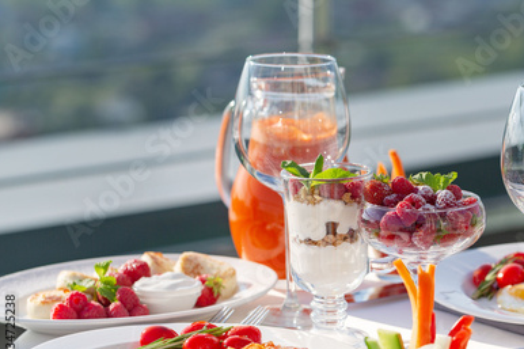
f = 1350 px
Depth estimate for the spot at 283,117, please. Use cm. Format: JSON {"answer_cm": 122}
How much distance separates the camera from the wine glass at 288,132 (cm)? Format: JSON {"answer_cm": 122}
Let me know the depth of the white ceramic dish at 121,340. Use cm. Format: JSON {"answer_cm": 108}
